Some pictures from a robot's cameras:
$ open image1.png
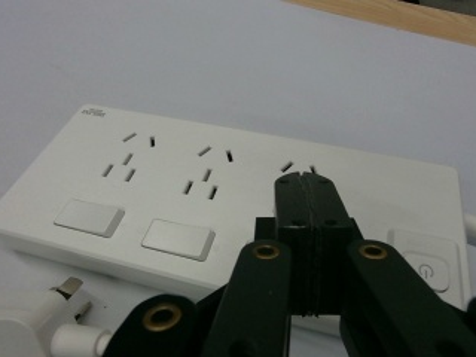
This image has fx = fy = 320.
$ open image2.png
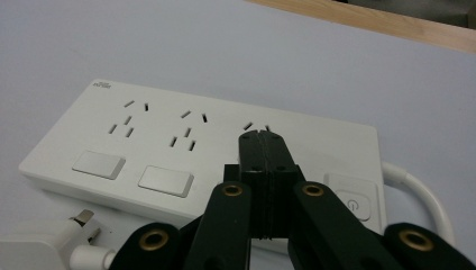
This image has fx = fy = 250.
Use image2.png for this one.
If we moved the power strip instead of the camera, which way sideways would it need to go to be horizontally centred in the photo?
right

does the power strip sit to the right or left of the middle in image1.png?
left

